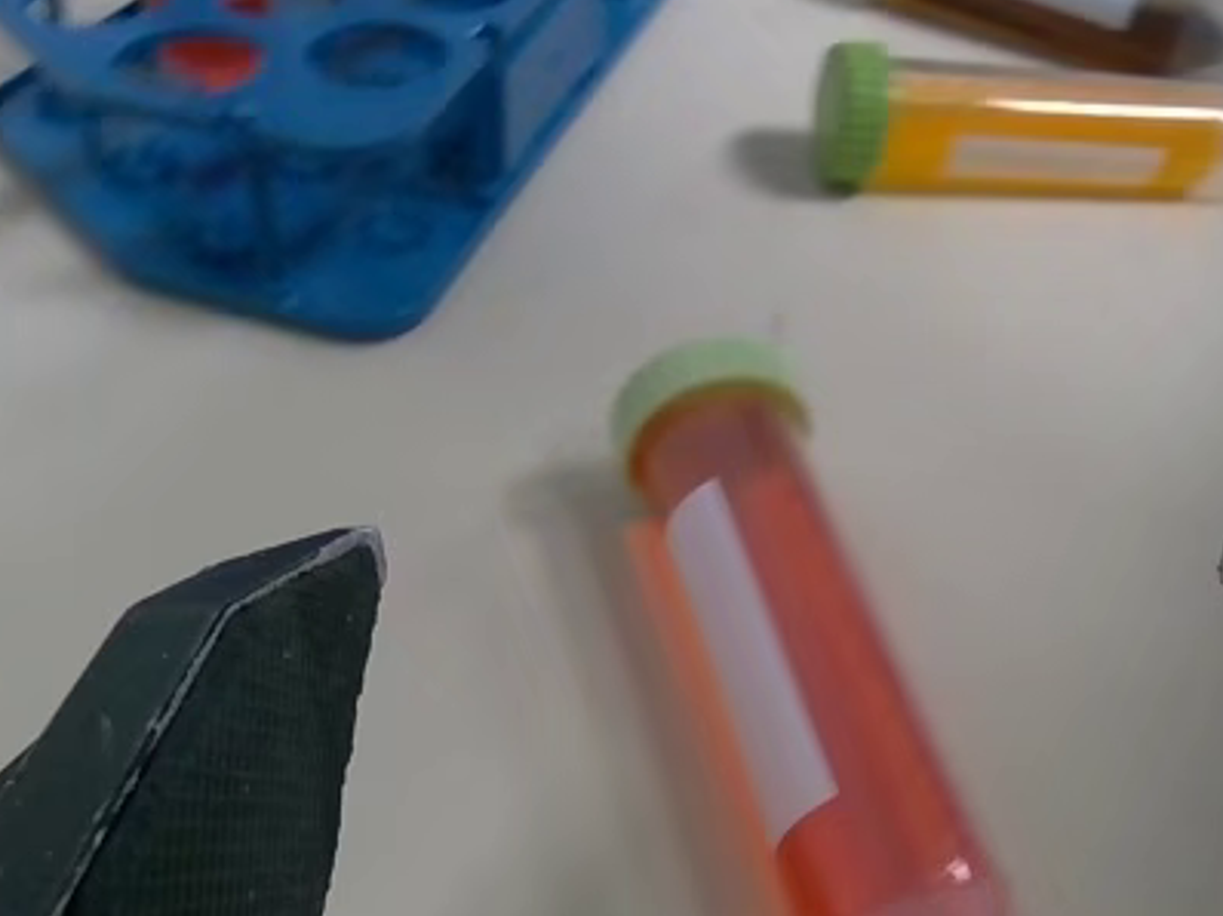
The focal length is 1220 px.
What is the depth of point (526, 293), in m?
0.26
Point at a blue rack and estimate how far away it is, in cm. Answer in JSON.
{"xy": [293, 136], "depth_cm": 22.1}
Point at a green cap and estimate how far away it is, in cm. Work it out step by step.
Pixel: (702, 367)
Edge pixels: (613, 415), (789, 372)
Size in the image = √((789 − 613)² + (415 − 372)²) = 181 px
Real size ≈ 3.0 cm
Depth = focal length × real size / size in the image = 1220 × 3.0 / 181 = 20.2 cm
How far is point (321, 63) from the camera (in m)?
0.25
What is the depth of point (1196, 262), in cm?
28.7
